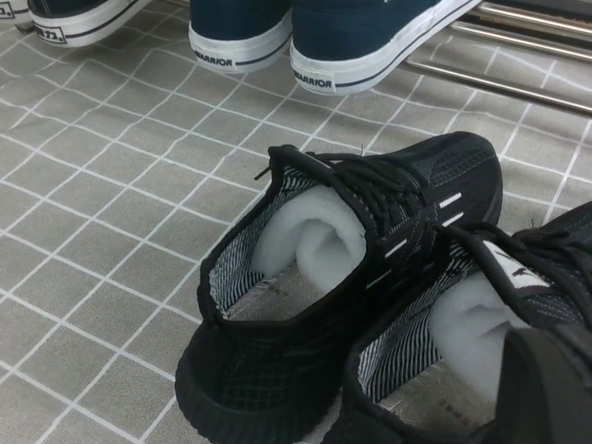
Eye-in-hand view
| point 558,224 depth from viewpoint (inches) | 14 |
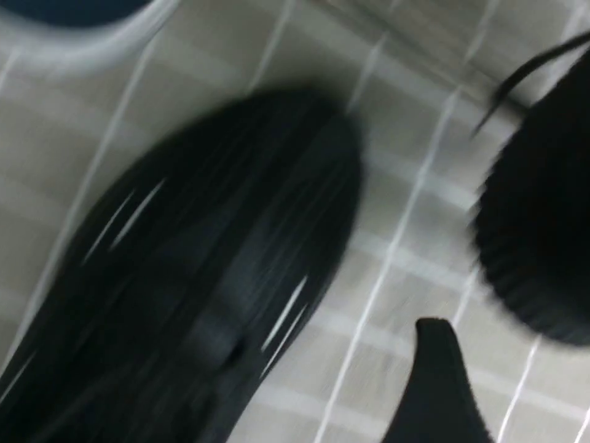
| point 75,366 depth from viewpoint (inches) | 9 |
